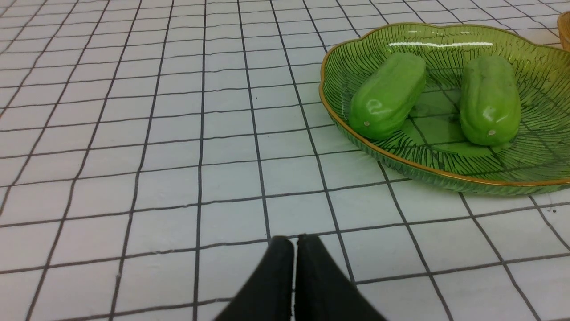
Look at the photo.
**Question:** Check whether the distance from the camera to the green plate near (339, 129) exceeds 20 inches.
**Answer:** nope

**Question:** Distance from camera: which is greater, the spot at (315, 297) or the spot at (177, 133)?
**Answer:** spot at (177, 133)

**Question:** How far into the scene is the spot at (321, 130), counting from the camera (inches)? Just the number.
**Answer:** 13.9

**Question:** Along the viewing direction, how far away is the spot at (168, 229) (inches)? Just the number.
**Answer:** 10.7

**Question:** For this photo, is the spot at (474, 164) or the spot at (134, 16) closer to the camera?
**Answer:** spot at (474, 164)

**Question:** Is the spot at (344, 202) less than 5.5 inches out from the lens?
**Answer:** nope

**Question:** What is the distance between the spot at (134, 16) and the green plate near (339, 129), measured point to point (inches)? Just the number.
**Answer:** 14.8

